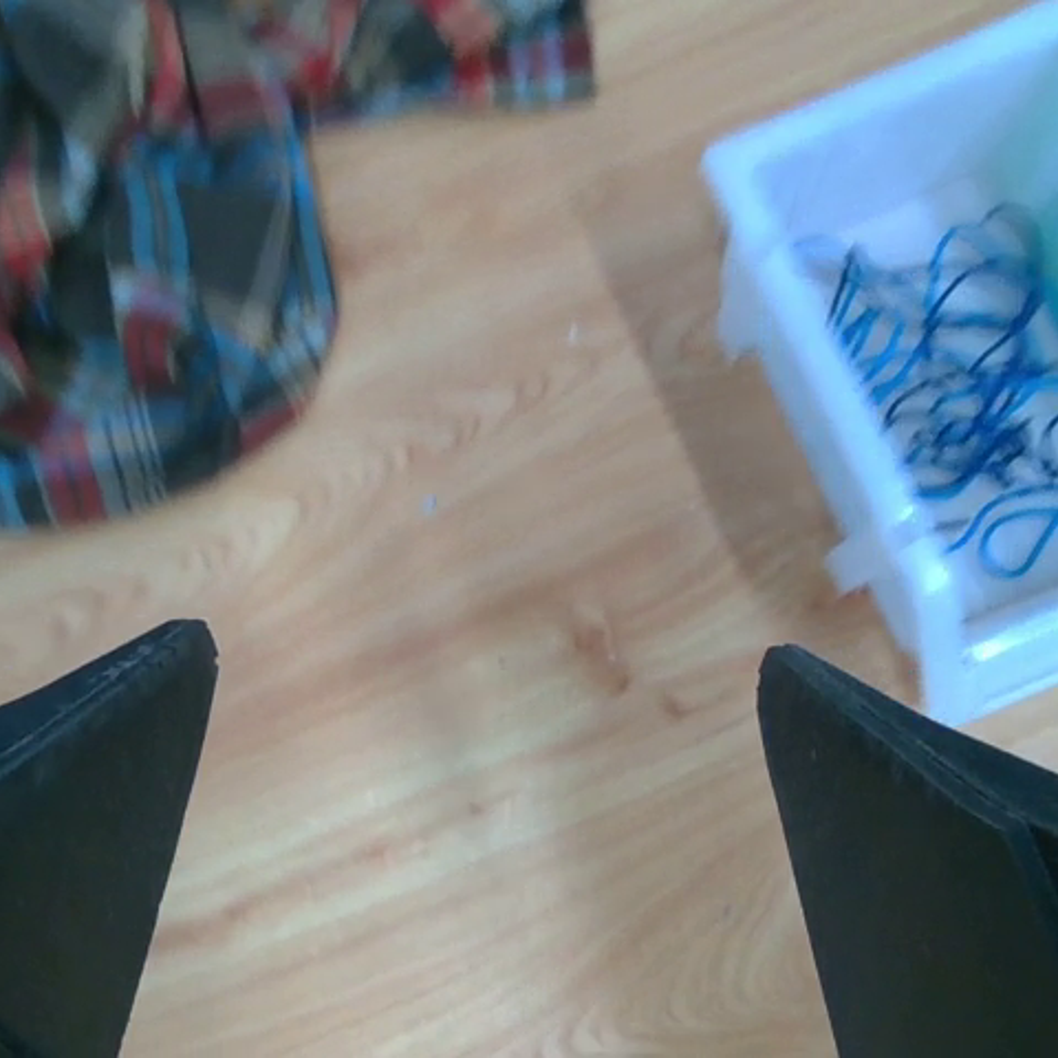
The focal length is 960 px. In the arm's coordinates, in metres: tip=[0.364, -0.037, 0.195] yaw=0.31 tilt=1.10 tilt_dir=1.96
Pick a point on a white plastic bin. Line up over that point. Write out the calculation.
White plastic bin: at (1019, 120)
Where the gripper would land: (566, 709)
Offset right in the picture ≈ 0.144 m
Offset up in the picture ≈ 0.178 m
Picture right, in the arm's axes = (cos(yaw), sin(yaw)) = (cos(0.31), sin(0.31)) = (0.952, 0.305)
Picture up, in the arm's axes = (-sin(yaw), cos(yaw)) = (-0.305, 0.952)
Move = offset right × picture right + offset up × picture up = 0.144 × (0.952, 0.305) + 0.178 × (-0.305, 0.952) = (0.083, 0.213) m
Target = tip + move = (0.364, -0.037) + (0.083, 0.213) = (0.447, 0.176) m
Distance to move = √(0.083² + 0.213²) = 0.229 m
Lined up before the move (within 0.02 m)? 0.229 ≥ 0.02, so no
